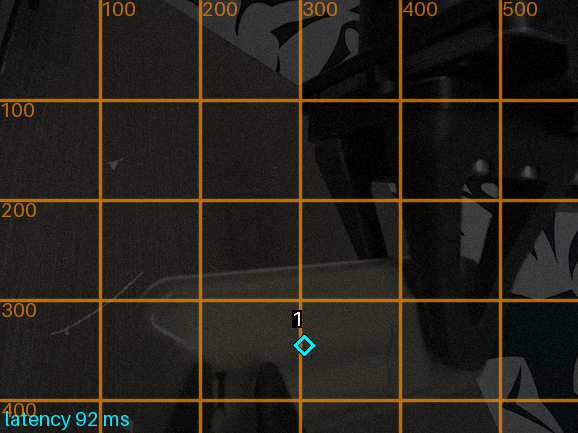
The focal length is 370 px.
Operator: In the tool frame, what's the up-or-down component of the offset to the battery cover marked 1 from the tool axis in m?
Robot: Up: 0.006m
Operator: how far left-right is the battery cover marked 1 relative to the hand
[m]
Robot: Right: 0.018m
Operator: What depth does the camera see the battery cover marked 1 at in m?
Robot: 0.096m
